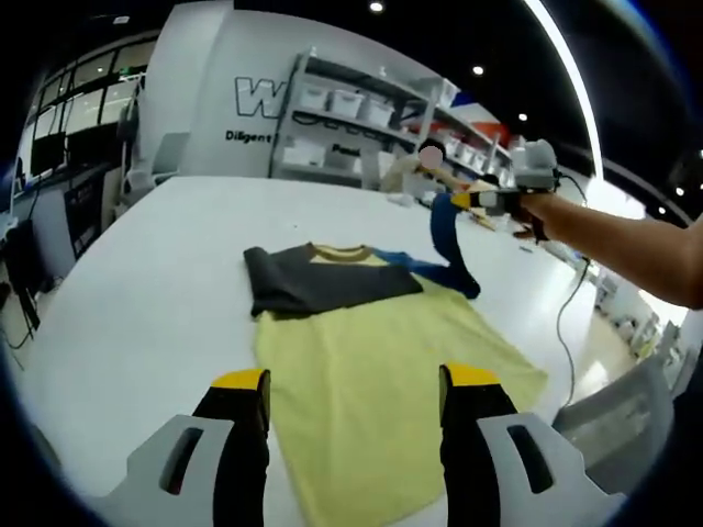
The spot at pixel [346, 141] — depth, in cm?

~259.8 cm

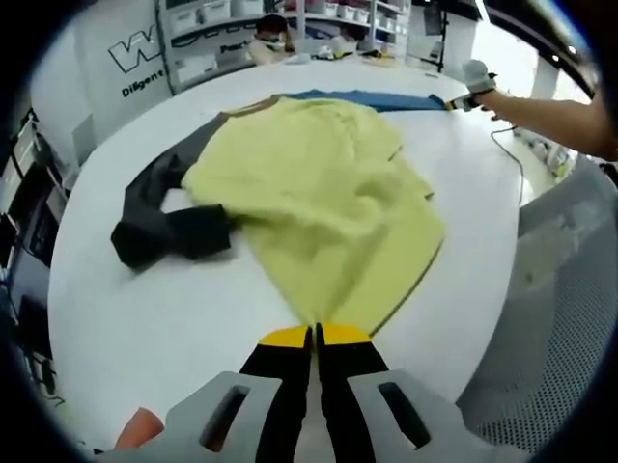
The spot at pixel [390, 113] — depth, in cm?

~32.5 cm

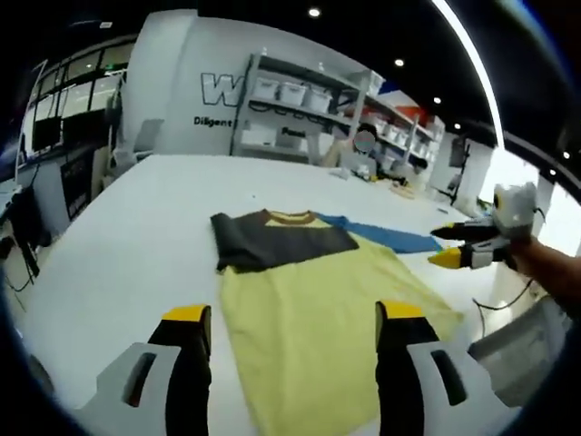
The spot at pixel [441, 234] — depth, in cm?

~25.9 cm

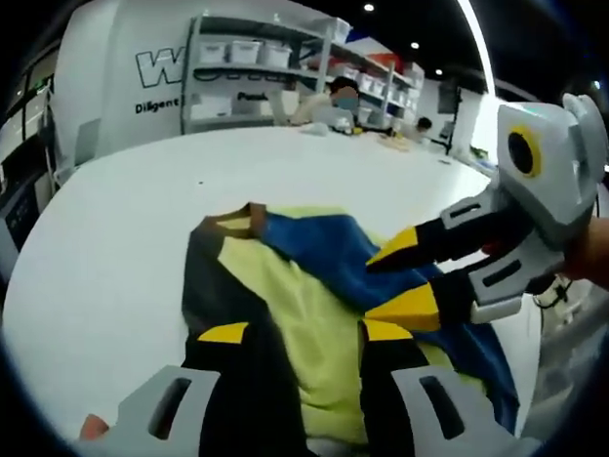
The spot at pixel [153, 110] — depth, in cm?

~154.0 cm

